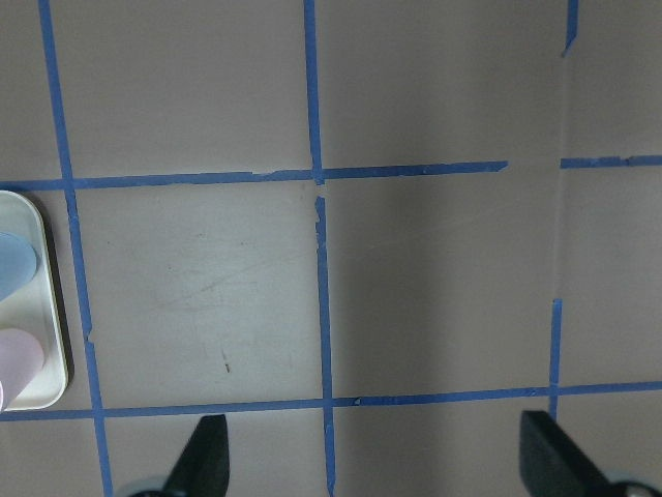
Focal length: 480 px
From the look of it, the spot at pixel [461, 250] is forty-nine centimetres from the camera.
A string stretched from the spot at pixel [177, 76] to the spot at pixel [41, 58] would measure thirteen centimetres.
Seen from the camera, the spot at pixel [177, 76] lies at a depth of forty-five centimetres.
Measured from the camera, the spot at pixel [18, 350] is forty-five centimetres away.
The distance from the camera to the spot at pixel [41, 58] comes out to forty-four centimetres.
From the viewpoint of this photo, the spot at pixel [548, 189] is forty-eight centimetres away.
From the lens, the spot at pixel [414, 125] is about forty-six centimetres away.
